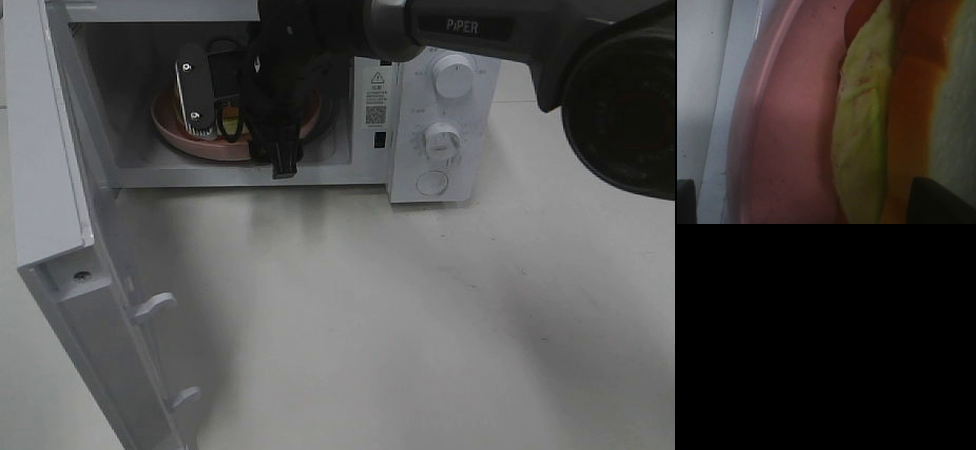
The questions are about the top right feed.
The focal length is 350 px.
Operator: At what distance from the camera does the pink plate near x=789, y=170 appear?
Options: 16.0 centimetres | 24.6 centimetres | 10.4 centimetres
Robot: 16.0 centimetres
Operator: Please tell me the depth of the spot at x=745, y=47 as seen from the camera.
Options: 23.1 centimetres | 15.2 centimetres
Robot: 15.2 centimetres
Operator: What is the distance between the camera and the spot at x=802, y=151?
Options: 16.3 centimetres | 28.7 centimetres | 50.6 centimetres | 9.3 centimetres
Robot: 16.3 centimetres
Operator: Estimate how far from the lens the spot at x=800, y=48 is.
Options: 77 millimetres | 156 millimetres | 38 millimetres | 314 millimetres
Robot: 156 millimetres
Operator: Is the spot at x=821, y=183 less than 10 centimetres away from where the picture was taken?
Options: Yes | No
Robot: No
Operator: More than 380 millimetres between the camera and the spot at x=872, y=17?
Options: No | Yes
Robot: No
